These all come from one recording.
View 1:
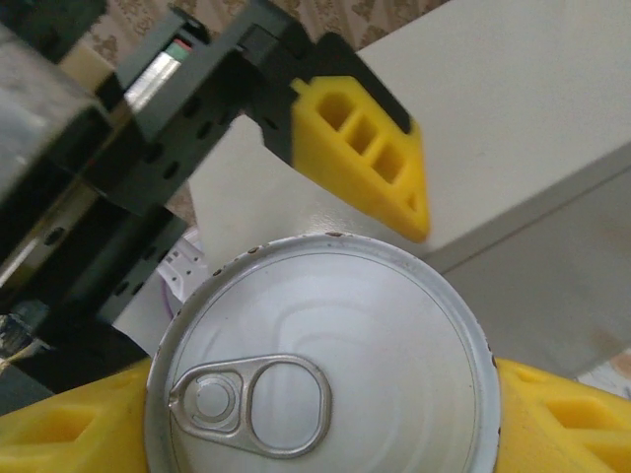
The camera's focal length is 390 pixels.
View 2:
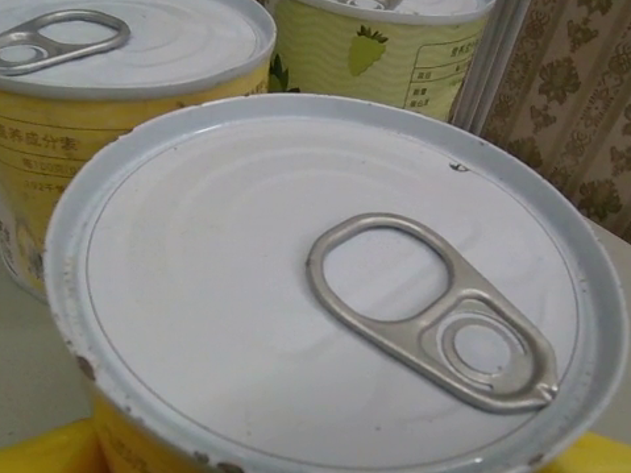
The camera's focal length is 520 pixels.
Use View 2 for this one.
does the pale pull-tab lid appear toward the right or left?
right
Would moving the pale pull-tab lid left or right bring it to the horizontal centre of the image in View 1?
right
